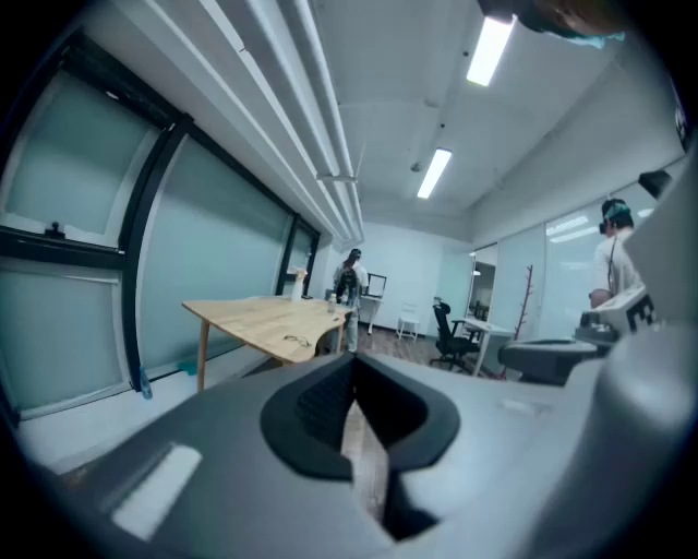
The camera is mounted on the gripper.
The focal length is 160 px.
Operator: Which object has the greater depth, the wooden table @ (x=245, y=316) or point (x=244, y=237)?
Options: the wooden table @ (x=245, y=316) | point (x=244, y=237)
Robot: point (x=244, y=237)
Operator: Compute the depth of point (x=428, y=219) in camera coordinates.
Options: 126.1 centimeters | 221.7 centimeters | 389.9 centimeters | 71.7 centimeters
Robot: 389.9 centimeters
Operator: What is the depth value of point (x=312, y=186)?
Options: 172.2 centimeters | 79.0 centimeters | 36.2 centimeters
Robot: 172.2 centimeters
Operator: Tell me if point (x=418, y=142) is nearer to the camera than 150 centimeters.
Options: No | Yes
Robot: No
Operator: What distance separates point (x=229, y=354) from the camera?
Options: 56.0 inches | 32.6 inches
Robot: 56.0 inches
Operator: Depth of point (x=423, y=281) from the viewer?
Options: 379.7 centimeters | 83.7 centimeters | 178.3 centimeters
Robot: 379.7 centimeters
